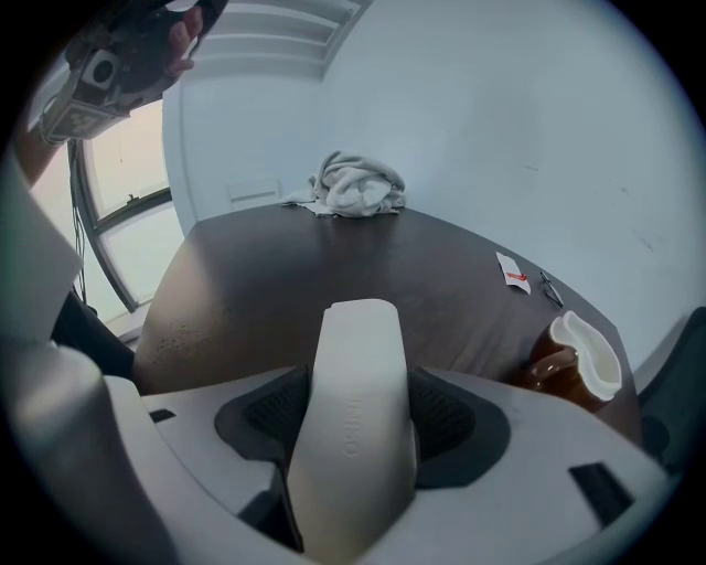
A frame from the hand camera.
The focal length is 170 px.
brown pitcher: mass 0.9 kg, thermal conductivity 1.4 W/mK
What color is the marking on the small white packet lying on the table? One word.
Red

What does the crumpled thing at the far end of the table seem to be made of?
It seems to be made of soft fabric, like a towel or cloth.

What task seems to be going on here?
It's not clear, but the gripper seems to be over a table, possibly about to handle one of the items on it.

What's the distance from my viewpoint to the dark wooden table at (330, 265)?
Around 0.281 m.

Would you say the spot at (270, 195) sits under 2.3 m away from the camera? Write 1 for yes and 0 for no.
1

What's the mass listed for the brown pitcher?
The brown pitcher's mass is listed as 0.9 kg.

